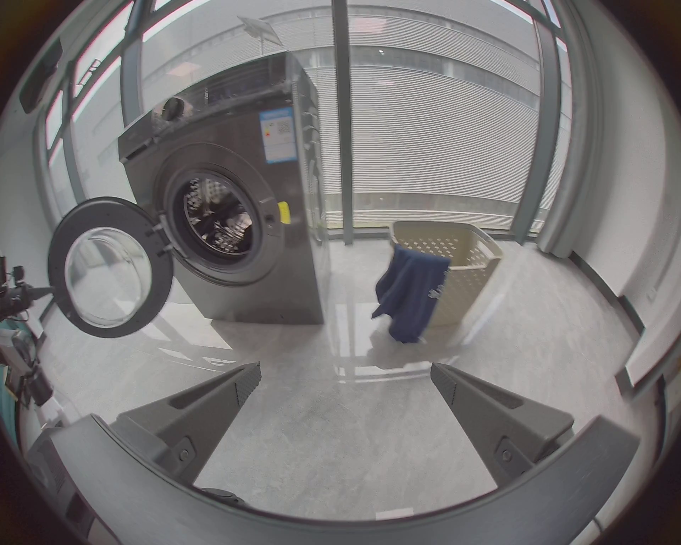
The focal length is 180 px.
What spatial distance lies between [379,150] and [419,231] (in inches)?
25.03

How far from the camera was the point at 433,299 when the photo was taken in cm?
51.4

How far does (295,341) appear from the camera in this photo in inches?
26.62

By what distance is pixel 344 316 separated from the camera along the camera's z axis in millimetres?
764

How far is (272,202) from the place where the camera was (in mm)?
408

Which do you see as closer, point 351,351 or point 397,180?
point 351,351

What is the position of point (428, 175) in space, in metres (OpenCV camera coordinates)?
(0.571, -0.631, 1.047)

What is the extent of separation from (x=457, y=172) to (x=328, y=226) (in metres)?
0.971

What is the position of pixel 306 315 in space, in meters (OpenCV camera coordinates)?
(-0.130, 0.167, 0.681)

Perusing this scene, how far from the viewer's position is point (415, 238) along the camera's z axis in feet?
2.299

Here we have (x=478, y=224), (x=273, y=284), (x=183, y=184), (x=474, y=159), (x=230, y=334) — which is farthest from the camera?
(x=478, y=224)

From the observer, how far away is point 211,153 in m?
0.324

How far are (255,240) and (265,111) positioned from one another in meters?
0.318

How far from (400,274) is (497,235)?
4.556 ft

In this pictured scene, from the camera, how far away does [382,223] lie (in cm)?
127.9

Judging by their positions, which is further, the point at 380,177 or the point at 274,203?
the point at 380,177

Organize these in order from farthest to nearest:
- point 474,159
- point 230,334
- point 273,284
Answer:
point 474,159 > point 230,334 > point 273,284

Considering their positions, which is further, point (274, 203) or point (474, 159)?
point (474, 159)

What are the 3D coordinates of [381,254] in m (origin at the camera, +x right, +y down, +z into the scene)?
(0.244, -0.109, 1.113)

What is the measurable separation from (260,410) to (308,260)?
0.505 meters

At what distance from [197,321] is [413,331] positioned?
961mm

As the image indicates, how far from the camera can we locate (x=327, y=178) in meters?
1.052

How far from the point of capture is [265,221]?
443mm
